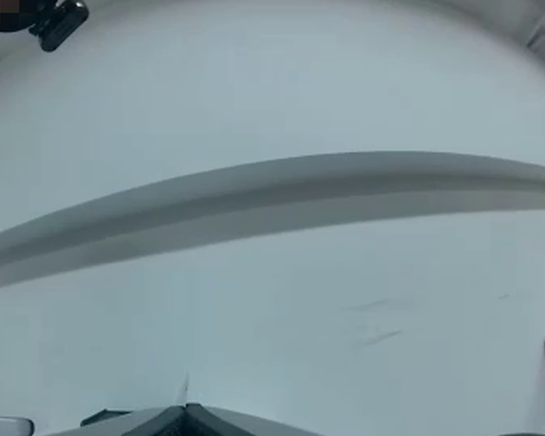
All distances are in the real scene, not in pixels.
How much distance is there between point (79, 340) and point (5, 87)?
158.1cm

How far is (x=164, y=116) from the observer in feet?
2.493

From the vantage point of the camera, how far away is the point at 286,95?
33.30 inches

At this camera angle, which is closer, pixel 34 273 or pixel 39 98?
pixel 34 273

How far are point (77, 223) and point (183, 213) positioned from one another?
0.383 m

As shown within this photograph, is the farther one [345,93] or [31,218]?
[345,93]

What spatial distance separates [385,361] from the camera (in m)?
0.675

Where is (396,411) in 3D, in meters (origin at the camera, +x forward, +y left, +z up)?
(0.614, -0.434, -0.542)

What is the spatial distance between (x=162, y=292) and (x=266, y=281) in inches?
12.78

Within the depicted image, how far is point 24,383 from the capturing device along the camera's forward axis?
420 mm

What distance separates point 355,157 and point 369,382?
2.172ft

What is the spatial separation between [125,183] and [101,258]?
0.946ft

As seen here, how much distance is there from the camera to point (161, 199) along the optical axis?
2.386 feet

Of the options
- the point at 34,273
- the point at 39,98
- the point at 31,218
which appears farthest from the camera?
the point at 39,98

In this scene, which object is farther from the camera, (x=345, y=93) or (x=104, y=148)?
(x=345, y=93)

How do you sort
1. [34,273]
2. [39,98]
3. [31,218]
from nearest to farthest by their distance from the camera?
[31,218]
[34,273]
[39,98]

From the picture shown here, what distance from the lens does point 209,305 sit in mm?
669

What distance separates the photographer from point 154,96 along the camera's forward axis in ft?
2.625

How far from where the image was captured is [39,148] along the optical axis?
67.3 centimetres

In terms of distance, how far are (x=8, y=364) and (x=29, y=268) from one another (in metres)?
0.410

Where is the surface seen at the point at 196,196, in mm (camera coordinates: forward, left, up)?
(773, 238, 76)

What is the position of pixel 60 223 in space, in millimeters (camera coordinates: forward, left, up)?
(627, 700, 24)

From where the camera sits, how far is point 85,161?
658mm
